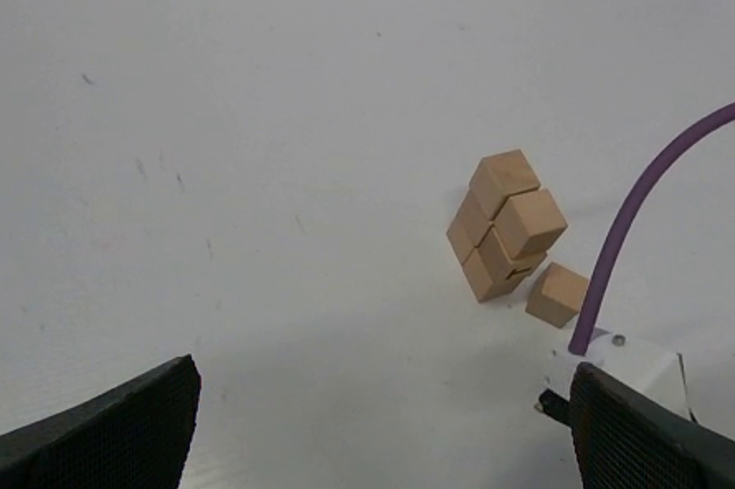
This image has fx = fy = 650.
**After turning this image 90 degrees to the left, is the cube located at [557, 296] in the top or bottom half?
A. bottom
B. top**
B. top

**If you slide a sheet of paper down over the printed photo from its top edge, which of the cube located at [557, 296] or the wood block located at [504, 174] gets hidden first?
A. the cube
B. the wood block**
B. the wood block

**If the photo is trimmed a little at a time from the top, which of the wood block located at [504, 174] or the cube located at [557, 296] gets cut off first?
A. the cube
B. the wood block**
B. the wood block

